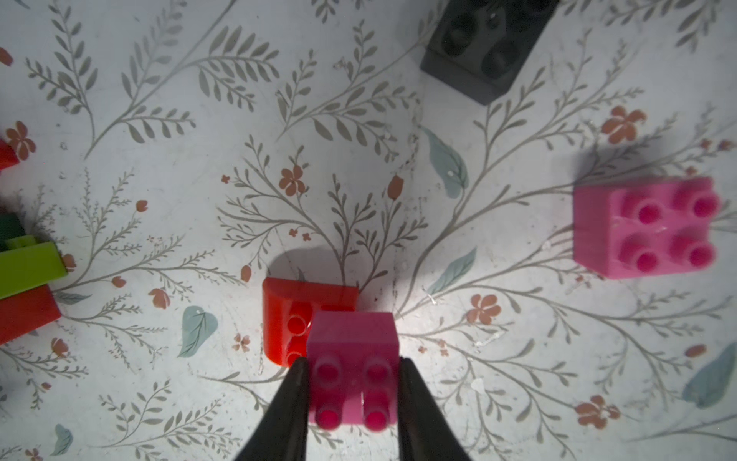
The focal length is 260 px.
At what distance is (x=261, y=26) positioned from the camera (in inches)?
4.40

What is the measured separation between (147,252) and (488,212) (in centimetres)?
17.2

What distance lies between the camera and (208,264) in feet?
0.44

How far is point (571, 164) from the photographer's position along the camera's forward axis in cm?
10.9

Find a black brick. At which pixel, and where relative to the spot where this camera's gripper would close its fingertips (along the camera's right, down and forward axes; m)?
(483,43), offset (0.043, -0.109, -0.007)

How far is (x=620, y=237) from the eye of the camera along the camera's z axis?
95 mm

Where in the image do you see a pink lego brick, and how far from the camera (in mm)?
(353,343), 85 mm

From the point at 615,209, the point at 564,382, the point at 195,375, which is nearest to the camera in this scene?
the point at 615,209

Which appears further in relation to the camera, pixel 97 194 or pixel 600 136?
pixel 97 194

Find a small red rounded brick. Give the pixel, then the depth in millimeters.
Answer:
[291,319], 113 millimeters

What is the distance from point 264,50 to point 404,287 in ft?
0.39

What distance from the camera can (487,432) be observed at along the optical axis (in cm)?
13.6

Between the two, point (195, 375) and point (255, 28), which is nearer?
point (255, 28)

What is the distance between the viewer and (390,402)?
0.09m

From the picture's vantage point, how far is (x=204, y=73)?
118mm

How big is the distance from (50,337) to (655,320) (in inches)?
12.64

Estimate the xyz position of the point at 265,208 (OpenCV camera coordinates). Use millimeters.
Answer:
(-45, -8, 126)

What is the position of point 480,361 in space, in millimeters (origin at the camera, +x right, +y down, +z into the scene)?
(61, 63, 129)

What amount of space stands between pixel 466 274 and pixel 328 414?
80mm

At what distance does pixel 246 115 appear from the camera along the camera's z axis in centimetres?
11.9
